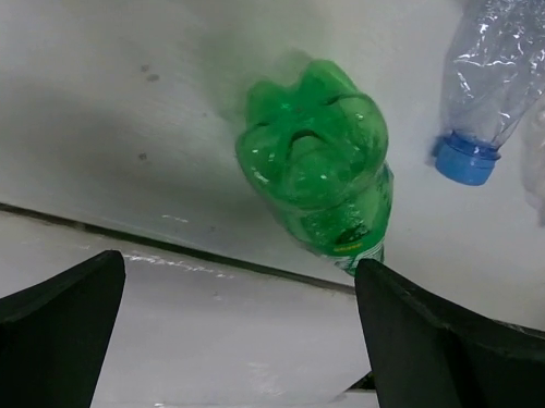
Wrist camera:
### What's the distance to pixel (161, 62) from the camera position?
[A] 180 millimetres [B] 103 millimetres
[A] 180 millimetres

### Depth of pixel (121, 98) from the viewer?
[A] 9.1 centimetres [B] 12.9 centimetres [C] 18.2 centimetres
[C] 18.2 centimetres

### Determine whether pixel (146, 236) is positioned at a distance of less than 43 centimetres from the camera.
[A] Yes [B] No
[A] Yes

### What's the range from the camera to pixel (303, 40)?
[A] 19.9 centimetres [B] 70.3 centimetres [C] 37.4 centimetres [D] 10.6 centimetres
[A] 19.9 centimetres

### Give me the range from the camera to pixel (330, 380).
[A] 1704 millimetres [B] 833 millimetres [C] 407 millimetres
[C] 407 millimetres

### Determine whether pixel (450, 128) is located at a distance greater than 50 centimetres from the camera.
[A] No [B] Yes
[A] No

